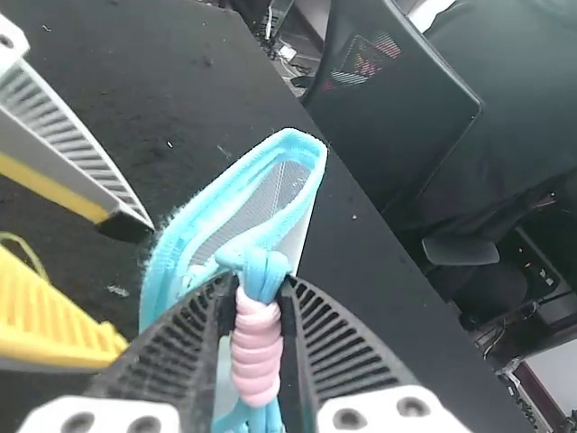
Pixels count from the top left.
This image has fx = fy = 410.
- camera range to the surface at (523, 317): 1456 mm.
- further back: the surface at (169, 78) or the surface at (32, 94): The surface at (169, 78).
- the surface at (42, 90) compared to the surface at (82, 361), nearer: The surface at (82, 361).
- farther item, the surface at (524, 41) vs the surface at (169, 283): The surface at (524, 41).
